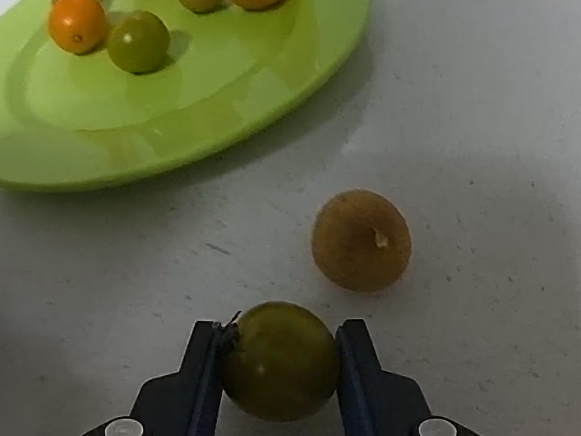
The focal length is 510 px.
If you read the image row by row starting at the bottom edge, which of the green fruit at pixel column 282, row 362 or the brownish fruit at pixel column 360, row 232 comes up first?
the green fruit
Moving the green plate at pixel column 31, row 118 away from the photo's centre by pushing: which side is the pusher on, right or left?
right
